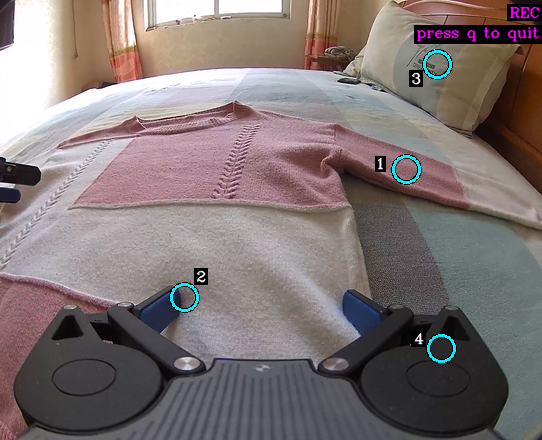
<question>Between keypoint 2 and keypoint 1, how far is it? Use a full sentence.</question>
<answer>The direct distance between keypoint 1 and keypoint 2 works out to 285 millimetres.</answer>
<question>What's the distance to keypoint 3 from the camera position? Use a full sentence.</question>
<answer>In this image, the depth of keypoint 3 is roughly 457 millimetres.</answer>
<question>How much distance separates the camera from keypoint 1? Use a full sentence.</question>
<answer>The camera is separated from keypoint 1 by 272 millimetres.</answer>
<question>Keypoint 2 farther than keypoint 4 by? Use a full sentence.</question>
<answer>Relative to the camera, keypoint 2 is deeper than keypoint 4 by 92 millimetres.</answer>
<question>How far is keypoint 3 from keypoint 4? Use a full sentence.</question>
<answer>A straight line from keypoint 3 to keypoint 4 would be 777 millimetres long.</answer>
